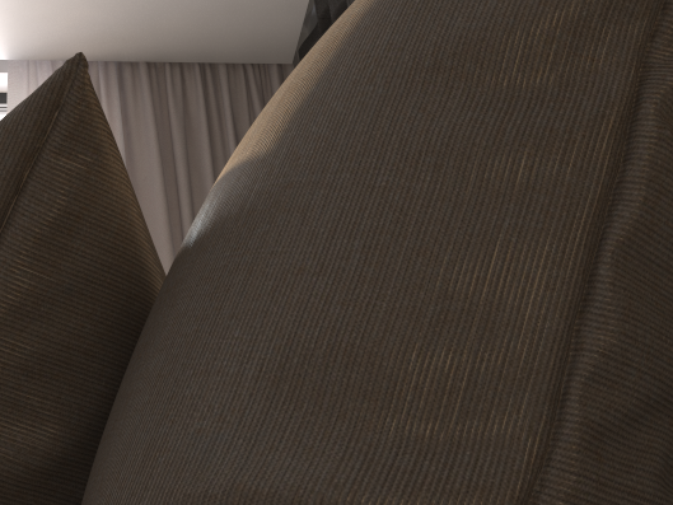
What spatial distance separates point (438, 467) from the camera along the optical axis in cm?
41

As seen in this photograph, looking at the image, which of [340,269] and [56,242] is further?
[56,242]

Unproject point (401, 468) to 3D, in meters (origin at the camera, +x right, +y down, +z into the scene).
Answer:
(0.02, 0.08, 0.41)

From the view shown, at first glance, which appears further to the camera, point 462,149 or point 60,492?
point 60,492

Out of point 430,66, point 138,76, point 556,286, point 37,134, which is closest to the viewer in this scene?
point 556,286

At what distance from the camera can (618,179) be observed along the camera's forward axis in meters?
0.45

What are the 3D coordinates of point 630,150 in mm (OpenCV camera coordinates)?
(121, -42, 450)

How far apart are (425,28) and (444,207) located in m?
0.09

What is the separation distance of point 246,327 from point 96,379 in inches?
7.3

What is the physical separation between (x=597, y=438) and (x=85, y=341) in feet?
0.99

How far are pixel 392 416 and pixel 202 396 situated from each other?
0.08m

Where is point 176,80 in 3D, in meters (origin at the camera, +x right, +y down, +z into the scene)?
(-0.54, -0.58, 3.80)

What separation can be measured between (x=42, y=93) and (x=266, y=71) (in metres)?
3.43

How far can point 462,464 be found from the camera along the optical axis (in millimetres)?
413

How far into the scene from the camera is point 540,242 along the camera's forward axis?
1.43 ft

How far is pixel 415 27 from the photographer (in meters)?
0.49

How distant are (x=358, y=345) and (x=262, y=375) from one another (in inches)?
1.7

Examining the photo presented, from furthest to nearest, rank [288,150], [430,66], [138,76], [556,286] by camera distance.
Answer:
[138,76]
[288,150]
[430,66]
[556,286]

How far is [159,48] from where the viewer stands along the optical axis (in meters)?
3.70

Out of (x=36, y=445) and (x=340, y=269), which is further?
(x=36, y=445)

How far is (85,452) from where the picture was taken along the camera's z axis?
2.05 feet

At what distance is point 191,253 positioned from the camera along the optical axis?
541mm

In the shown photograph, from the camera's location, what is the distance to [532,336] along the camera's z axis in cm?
43
